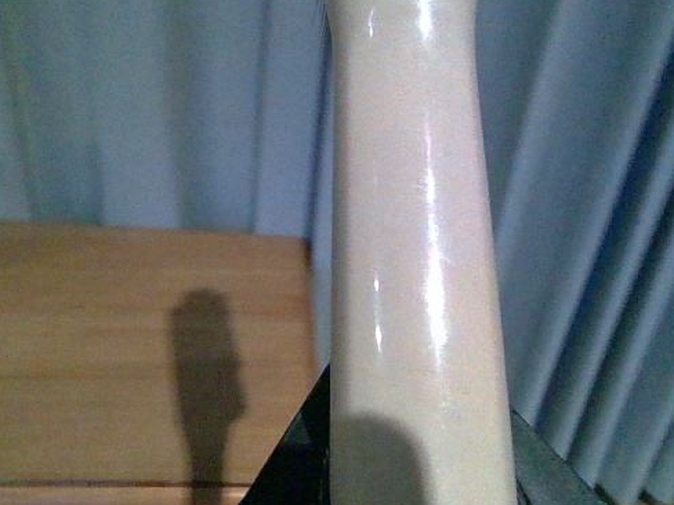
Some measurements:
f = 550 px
How far from the camera would you say the beige brush handle @ (413, 233) is? Roughly is fine.
=> 0.07 m
How far from the camera would you say the spot at (421, 33) is? Roughly is fine.
=> 0.08 m
How far from the camera would you say the spot at (535, 335) is? Roughly is fine.
=> 0.81 m
How far from the camera would you say the spot at (479, 251) is? Roughly is fine.
=> 0.08 m
How far from the camera would you say the spot at (290, 370) is? Roughly is fine.
=> 0.49 m
How far from the camera would you say the spot at (134, 221) is? Roughly is fine.
=> 0.71 m
Quick check: how far is the beige brush handle @ (413, 233) from the spot at (173, 479)? Roughly is fine.
=> 0.37 m
When you look at this picture and think about how far things are from the camera, which would you say is nearer, the spot at (173, 479) or the spot at (315, 436)?
=> the spot at (315, 436)
